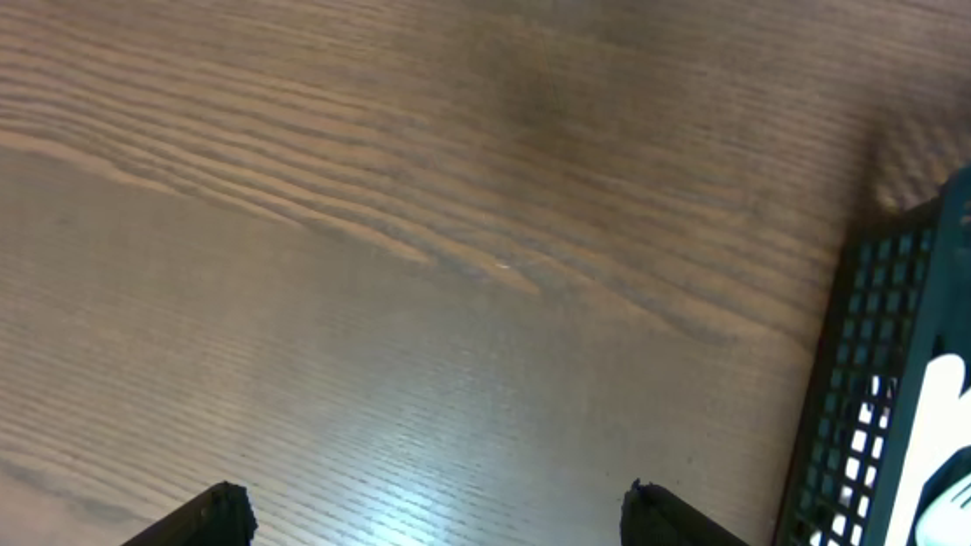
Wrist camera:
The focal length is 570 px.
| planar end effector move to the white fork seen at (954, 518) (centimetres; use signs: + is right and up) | 25.7, -13.9 |
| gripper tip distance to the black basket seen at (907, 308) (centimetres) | 22.8 |
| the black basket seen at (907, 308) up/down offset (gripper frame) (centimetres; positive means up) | -2.3 |
